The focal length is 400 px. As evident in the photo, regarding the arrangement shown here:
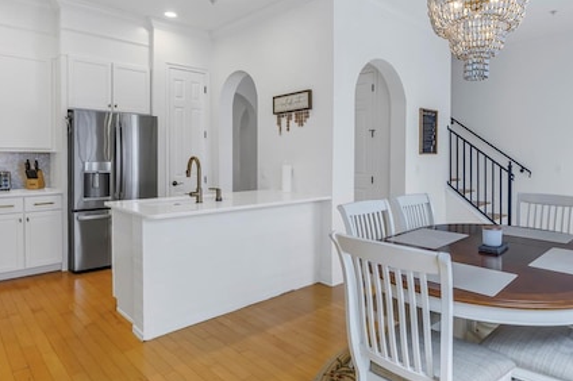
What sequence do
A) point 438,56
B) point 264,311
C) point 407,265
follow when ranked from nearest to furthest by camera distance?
point 407,265 < point 264,311 < point 438,56

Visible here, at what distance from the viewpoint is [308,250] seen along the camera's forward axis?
4.00 m

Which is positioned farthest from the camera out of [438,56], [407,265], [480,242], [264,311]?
[438,56]

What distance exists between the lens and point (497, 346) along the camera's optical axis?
170 centimetres

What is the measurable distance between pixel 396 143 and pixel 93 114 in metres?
3.48

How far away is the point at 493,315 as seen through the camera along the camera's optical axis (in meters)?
1.49

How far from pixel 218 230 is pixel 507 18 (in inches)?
97.5

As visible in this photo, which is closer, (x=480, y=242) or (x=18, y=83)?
(x=480, y=242)

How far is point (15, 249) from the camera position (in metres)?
4.33

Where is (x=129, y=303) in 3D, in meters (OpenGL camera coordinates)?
(-1.21, -0.87, -3.24)

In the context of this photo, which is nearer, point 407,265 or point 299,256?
point 407,265

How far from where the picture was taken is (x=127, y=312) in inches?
129

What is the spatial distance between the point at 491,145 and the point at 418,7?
8.64ft

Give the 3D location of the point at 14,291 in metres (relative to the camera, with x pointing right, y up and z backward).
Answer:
(-2.59, -0.96, -4.06)

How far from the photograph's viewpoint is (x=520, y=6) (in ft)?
6.67

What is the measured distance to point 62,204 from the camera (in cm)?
458

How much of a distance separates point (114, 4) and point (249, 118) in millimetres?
3519

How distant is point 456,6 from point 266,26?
111 inches

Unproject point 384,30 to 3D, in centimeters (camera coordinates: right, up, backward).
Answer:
(110, 179, -430)

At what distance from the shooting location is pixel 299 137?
4187 mm

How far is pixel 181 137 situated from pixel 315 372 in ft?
12.4

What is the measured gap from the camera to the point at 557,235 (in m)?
2.41

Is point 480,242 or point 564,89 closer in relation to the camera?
point 480,242
